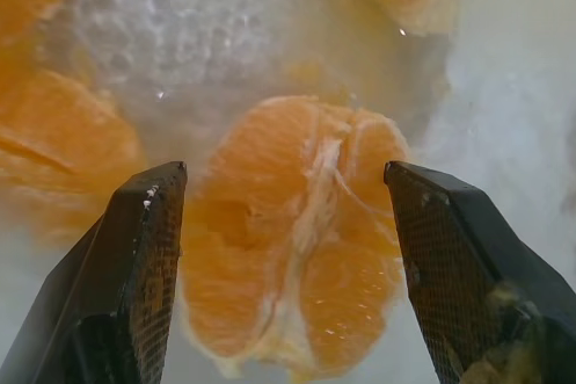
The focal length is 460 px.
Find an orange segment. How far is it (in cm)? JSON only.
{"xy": [297, 232], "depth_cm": 10.6}
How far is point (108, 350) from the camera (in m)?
0.06
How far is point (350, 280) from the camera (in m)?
0.11
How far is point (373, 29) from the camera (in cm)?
11.9
